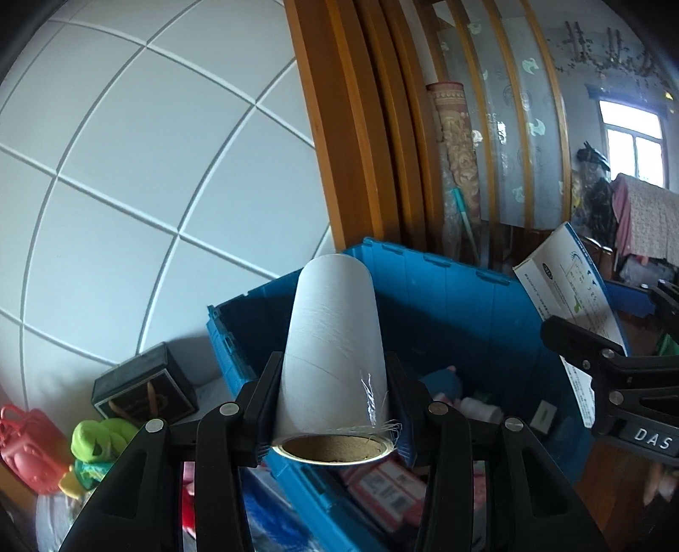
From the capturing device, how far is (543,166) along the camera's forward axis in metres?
0.857

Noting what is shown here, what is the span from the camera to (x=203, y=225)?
622 mm

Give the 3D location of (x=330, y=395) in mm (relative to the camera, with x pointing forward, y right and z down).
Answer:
(81, -1, 35)

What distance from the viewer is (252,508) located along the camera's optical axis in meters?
0.334

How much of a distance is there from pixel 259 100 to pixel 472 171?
36.81 inches

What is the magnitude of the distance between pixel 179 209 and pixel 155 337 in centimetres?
36.4

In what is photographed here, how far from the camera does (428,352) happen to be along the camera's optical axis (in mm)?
551

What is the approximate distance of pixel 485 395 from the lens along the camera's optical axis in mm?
421

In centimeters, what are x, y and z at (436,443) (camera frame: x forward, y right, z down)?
(6.2, 2.9, 4.4)

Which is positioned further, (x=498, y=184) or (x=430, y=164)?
(x=498, y=184)

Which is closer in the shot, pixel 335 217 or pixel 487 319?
pixel 487 319

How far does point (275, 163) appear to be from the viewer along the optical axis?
68.5 centimetres

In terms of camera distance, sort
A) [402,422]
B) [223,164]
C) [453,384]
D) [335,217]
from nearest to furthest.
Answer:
[402,422] < [453,384] < [223,164] < [335,217]

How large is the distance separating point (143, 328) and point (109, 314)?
11.1 cm

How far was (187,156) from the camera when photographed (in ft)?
1.763

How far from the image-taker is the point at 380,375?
0.312 ft

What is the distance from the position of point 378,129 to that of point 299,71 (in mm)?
302

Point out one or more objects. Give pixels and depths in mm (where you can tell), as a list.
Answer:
- green frog plush (98, 442)
- red bear case (26, 446)
- dark box (144, 391): 495 mm
- cardboard core (335, 353): 94 mm
- blue crate (467, 306): 428 mm
